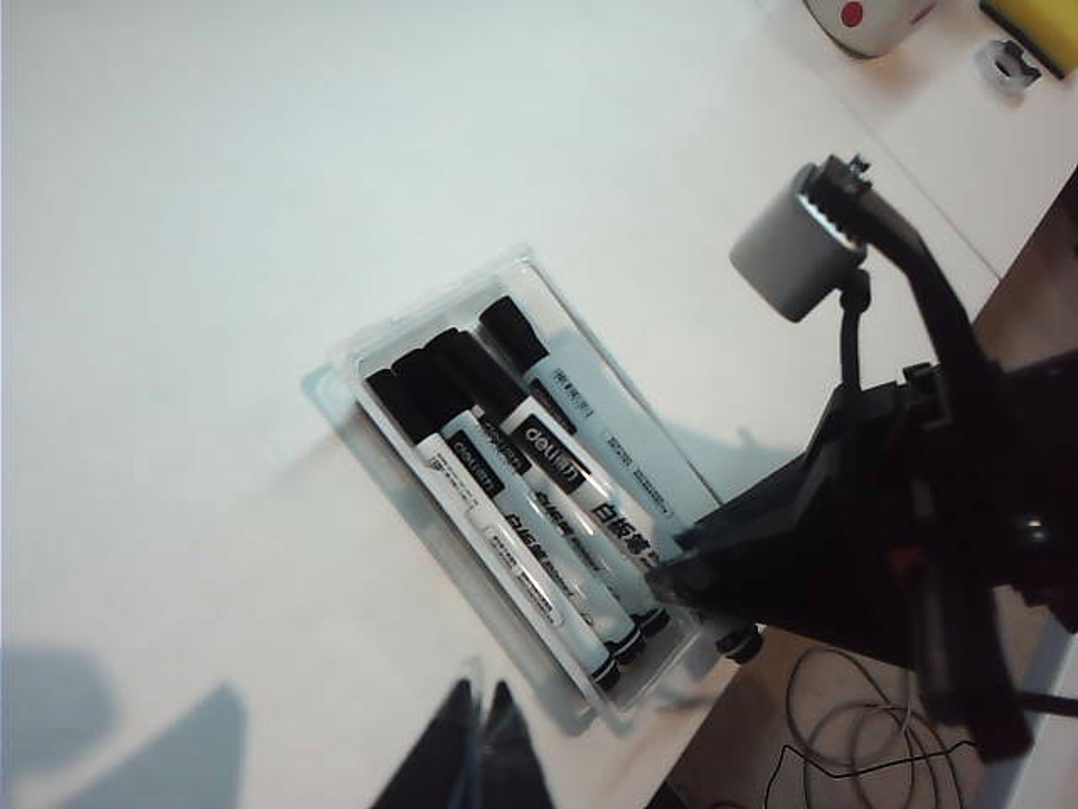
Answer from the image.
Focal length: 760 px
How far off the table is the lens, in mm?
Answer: about 270 mm
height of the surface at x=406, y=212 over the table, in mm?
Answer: about 0 mm
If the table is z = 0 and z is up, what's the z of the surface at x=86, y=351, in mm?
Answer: about 0 mm
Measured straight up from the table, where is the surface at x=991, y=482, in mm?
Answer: about 158 mm
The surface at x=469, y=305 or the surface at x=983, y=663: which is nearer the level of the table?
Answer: the surface at x=469, y=305
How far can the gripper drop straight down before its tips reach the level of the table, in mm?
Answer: about 174 mm
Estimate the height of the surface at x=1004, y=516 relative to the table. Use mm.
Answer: about 157 mm
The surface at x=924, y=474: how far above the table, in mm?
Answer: about 146 mm
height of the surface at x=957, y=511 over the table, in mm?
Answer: about 151 mm
